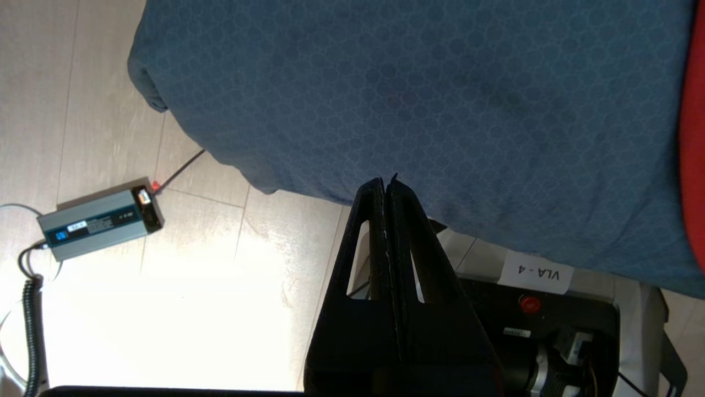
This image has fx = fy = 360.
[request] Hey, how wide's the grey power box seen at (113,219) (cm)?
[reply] 10.0 centimetres
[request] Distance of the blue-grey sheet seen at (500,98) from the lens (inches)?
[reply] 6.5 inches
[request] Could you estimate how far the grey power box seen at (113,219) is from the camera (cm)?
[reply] 72.2 centimetres
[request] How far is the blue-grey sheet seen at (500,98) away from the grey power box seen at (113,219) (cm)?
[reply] 78.8 centimetres
